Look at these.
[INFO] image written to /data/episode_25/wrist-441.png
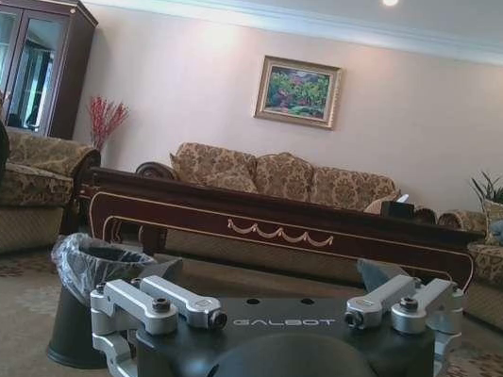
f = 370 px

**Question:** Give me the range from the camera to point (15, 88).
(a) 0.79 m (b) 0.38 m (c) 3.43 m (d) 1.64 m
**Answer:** c

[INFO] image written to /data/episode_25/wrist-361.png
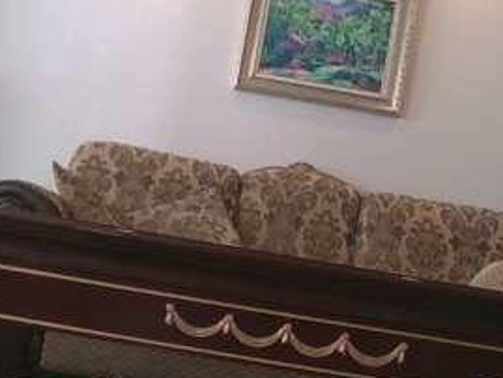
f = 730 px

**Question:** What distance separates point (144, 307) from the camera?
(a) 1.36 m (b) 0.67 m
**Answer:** a

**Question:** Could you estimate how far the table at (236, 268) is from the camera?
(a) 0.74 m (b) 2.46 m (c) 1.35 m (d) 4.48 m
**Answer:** c

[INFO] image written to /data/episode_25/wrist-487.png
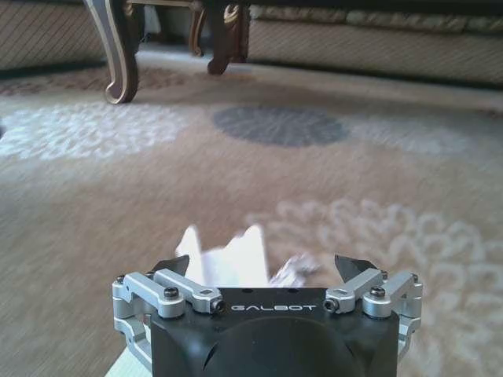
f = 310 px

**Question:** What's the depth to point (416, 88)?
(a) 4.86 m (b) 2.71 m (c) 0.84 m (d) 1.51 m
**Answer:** d

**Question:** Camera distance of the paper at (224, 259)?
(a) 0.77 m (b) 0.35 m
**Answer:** b

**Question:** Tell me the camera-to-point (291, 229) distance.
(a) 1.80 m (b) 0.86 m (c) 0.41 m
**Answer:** c

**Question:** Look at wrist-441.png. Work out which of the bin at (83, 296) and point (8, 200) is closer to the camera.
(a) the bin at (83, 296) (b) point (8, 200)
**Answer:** a

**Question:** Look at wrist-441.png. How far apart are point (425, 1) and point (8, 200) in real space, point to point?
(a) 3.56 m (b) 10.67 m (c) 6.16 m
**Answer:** a

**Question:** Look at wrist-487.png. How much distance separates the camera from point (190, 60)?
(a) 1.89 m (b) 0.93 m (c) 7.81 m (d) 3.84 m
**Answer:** a

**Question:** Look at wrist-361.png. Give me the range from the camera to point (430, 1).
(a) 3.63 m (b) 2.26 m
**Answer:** a

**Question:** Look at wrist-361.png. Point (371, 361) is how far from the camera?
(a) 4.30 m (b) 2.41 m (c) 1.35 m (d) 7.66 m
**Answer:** c

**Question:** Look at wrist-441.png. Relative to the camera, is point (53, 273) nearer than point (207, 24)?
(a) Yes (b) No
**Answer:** a

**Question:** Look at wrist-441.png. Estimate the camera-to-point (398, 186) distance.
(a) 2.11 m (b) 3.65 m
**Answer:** b

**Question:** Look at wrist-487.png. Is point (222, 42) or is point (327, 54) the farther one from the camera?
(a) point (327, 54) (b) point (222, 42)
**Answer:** a

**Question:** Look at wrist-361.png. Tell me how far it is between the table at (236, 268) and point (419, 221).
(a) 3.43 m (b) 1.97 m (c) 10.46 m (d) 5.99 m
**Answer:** b

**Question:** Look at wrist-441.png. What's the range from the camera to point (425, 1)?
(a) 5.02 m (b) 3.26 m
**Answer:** b

